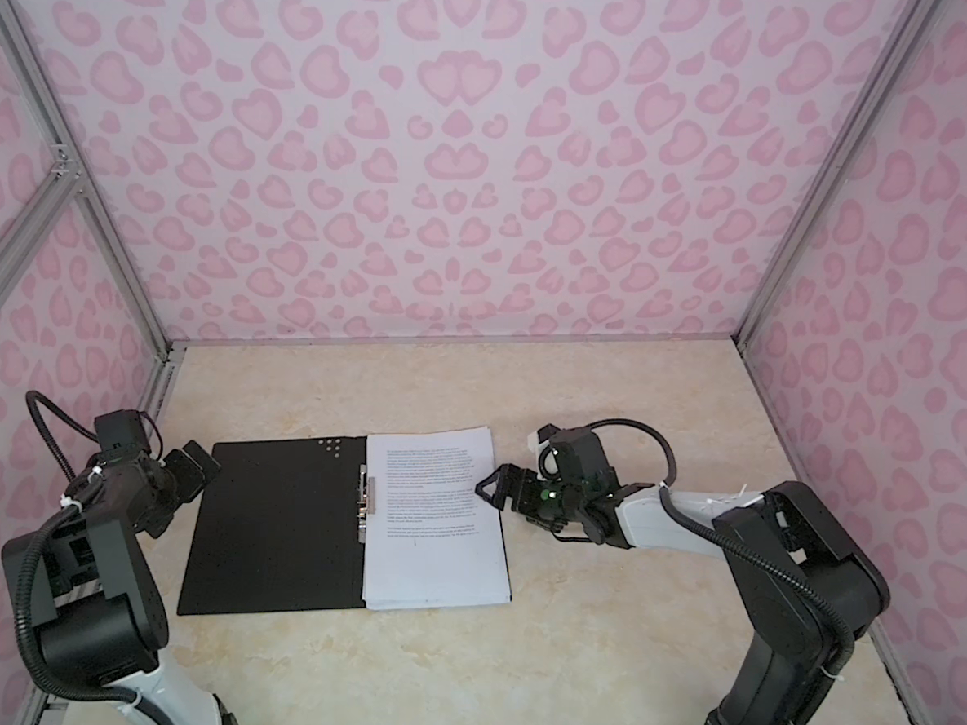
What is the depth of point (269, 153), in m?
0.968
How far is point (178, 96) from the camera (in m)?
0.902
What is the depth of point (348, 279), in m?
1.153
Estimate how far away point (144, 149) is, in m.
0.959
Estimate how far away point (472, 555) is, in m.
0.931
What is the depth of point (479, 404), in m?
1.136
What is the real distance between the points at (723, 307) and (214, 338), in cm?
103.3
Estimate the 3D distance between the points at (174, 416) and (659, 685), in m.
0.913
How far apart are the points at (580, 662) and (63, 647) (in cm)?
64.4
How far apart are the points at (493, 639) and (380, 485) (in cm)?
29.8
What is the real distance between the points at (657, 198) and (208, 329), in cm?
88.2
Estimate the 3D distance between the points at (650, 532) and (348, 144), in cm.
72.2
